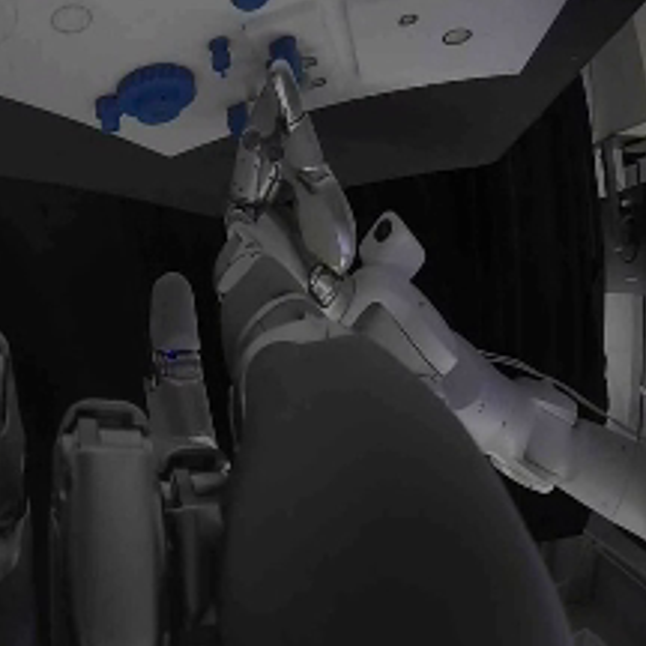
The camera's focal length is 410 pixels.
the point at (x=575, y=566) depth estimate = 230 cm
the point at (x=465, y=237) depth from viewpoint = 137 cm
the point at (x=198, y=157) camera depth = 48 cm
